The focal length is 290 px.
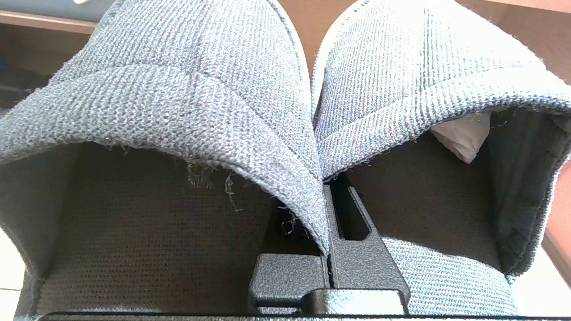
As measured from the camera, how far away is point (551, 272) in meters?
0.857

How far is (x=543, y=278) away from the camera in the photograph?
2.756 feet
